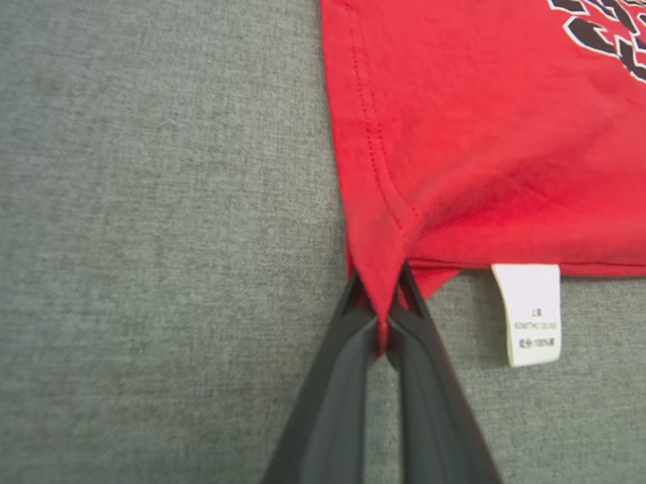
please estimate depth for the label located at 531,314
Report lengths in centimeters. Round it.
~11 centimeters.
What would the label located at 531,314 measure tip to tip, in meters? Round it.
~0.03 meters.
